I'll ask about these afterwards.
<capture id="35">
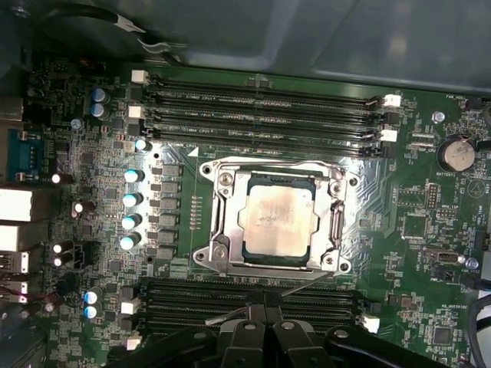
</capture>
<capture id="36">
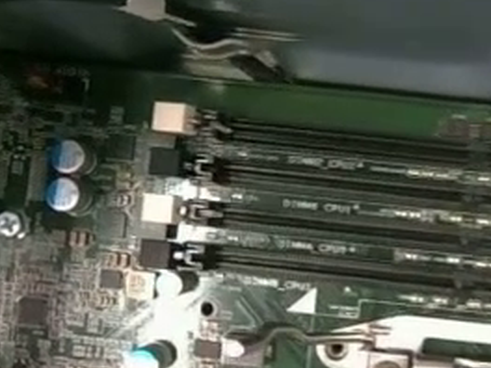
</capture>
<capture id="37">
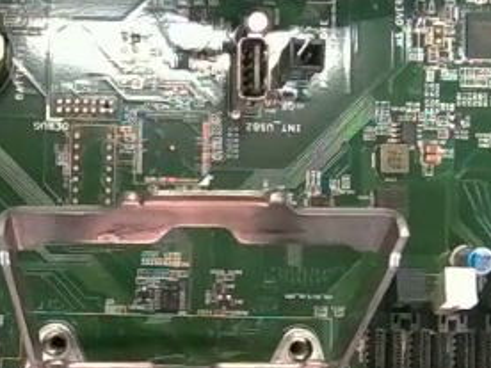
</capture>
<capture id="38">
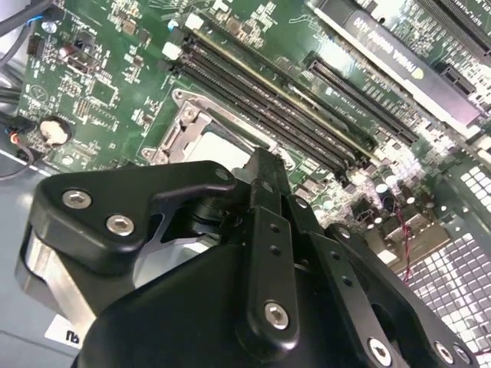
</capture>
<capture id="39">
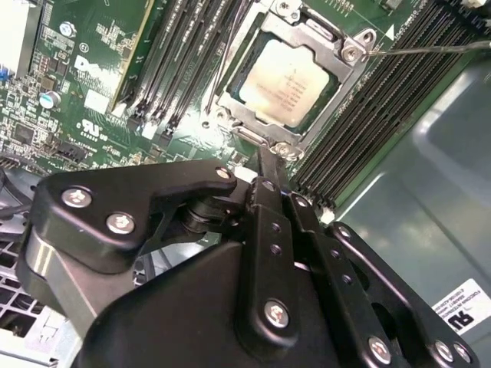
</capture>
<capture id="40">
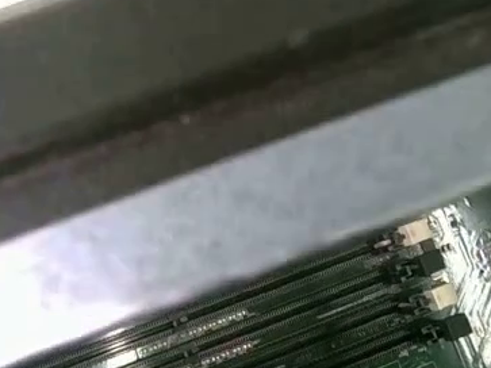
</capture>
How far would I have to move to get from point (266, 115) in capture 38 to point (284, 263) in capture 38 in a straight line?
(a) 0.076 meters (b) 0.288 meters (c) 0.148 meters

c

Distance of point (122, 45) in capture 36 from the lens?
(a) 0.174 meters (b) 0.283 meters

a

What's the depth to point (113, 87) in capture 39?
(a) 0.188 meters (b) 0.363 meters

a

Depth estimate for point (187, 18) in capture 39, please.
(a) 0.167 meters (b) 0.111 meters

a

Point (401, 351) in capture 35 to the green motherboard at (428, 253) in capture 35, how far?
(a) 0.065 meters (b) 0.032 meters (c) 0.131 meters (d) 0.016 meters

c

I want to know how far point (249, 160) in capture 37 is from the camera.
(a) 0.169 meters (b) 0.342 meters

a

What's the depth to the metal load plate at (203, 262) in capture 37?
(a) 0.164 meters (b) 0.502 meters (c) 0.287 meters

a

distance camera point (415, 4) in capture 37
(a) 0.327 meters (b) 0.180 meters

b

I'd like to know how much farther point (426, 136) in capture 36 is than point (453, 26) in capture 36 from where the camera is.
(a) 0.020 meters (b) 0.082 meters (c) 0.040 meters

c

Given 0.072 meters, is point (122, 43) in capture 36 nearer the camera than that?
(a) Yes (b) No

b

